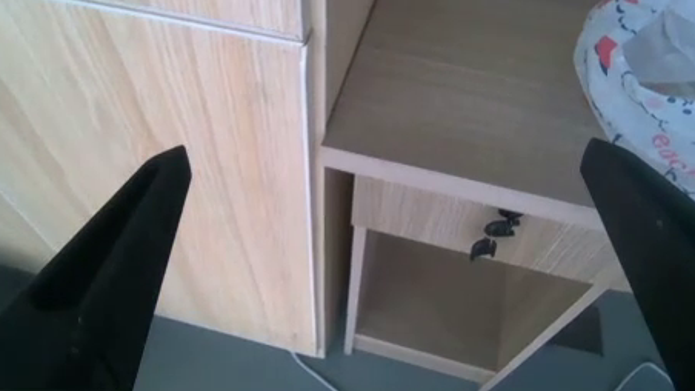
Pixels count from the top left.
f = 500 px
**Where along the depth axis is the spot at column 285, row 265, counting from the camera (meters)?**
I'd estimate 0.650m.

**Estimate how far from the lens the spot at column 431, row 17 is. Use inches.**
It's roughly 21.4in from the lens.

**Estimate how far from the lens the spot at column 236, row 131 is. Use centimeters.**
Its depth is about 44.9cm.

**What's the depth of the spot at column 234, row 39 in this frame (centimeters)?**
Close to 36.0cm.

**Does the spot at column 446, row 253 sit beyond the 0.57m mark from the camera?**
yep

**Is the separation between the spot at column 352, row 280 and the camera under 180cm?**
yep

